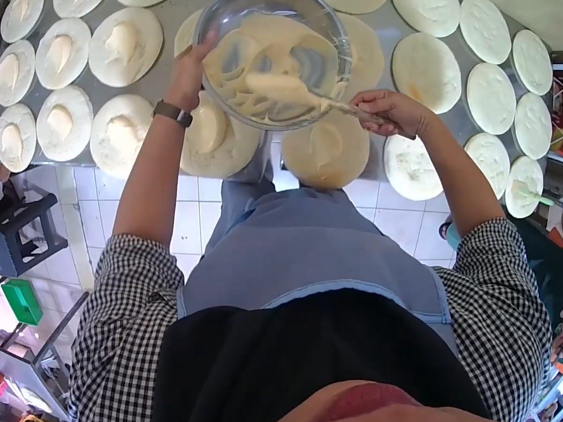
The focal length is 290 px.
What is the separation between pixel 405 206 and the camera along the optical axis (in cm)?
142.2

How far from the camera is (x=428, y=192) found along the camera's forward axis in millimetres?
668

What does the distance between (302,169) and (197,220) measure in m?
0.897

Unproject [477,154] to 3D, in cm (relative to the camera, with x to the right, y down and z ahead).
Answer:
(52.5, -15.7, 62.8)

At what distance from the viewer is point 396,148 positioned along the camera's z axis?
2.035 ft

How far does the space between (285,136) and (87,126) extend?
485 millimetres

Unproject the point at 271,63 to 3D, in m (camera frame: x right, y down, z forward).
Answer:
(-0.014, -0.265, 0.471)

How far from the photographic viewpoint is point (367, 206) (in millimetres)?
1421

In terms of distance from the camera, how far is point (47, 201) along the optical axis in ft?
4.281

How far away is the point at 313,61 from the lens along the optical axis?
490 mm

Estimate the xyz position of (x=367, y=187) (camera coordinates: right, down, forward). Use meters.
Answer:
(0.428, -0.119, 1.398)

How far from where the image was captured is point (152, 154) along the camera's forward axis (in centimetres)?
34.5

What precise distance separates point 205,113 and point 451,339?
56.4cm

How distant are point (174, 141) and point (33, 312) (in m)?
2.372

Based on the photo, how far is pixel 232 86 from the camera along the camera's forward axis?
0.454 m

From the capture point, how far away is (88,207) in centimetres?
137.4

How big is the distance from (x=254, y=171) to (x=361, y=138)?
0.249m

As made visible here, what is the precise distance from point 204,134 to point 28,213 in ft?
5.203
